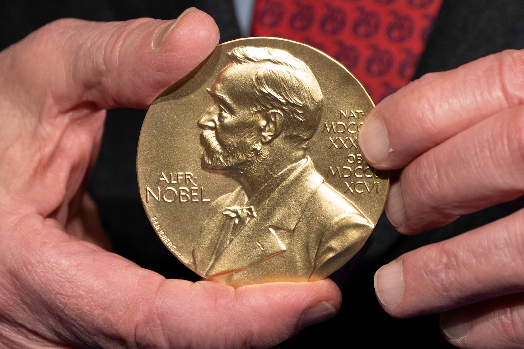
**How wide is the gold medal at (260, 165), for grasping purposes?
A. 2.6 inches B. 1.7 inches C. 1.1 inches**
A. 2.6 inches

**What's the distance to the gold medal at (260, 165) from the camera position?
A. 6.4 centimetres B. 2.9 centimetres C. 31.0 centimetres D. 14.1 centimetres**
D. 14.1 centimetres

